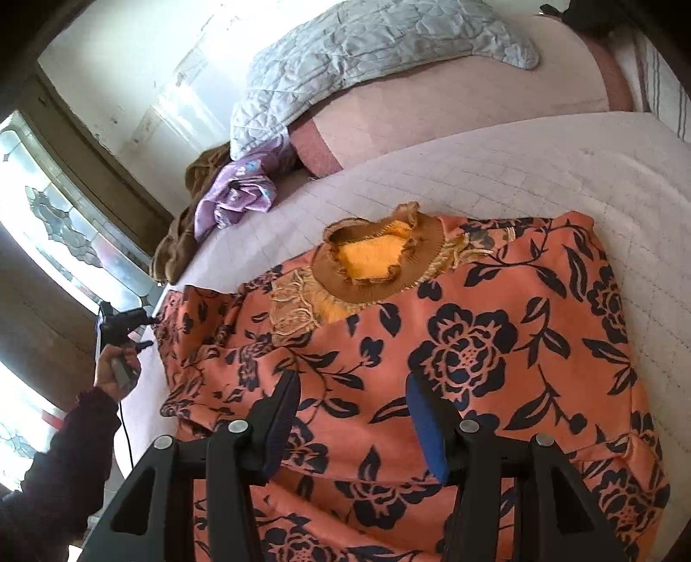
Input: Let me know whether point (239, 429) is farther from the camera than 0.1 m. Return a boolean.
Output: False
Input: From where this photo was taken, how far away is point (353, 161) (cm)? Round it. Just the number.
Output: 49
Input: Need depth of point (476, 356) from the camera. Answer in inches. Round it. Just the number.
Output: 6
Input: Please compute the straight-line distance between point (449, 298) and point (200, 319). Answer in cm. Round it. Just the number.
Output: 32
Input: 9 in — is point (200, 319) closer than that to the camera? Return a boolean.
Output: False
